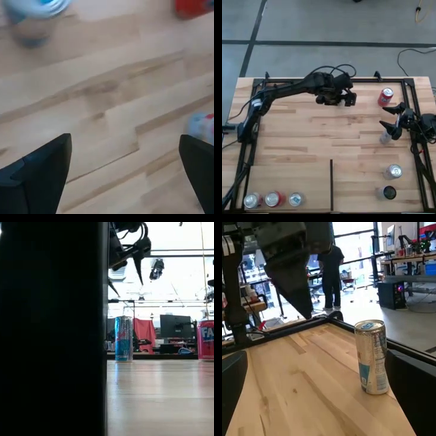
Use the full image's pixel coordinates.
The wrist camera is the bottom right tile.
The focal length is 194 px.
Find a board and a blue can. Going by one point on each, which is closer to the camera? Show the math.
Board: pixel (316, 359), depth ≈ 55.0 cm
Blue can: pixel (372, 358), depth ≈ 33.6 cm
Depths: 33.6 < 55.0
Closer: blue can
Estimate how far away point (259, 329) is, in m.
0.808
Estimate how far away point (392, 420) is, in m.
0.305
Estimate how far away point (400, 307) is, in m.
3.301
